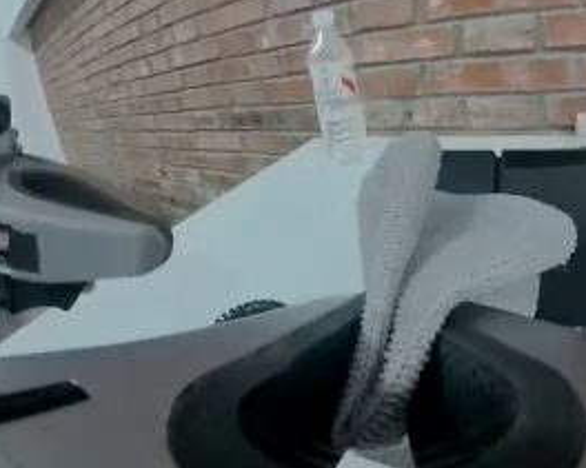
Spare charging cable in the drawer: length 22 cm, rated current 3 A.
Find the depth of the spot at (136, 251).
17.5 centimetres
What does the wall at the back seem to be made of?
It seems to be made of bricks.
Can you tell if the spot at (189, 60) is more than 50 centimetres away from the camera? True or false?
True
Please determine whether the spot at pixel (580, 209) is closer to the camera than the cloth at pixel (438, 227). True or false?
False
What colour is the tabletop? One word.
White
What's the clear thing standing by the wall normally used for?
holding drinks
Along the viewing direction, how far away is the spot at (103, 262)?
17.2 centimetres
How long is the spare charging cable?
The spare charging cable is 22 cm long.
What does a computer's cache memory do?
It keeps frequently used data close to the processor so it can be read faster.
